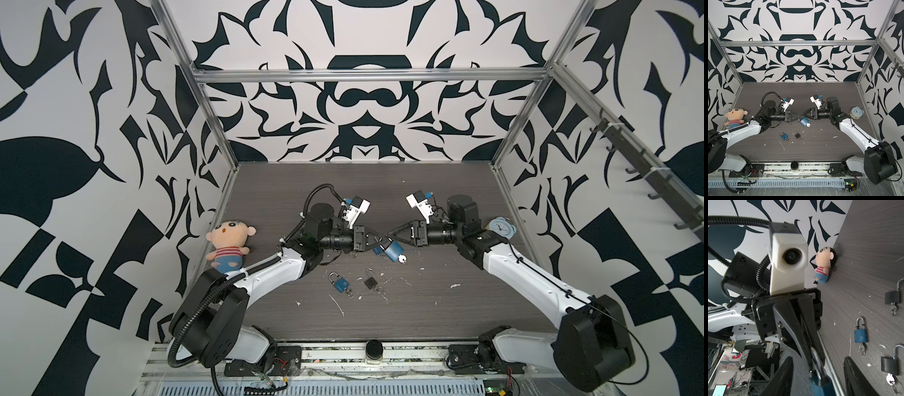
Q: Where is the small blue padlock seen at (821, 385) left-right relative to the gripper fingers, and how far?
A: Right by 3 millimetres.
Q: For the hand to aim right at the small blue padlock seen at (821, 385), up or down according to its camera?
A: Down.
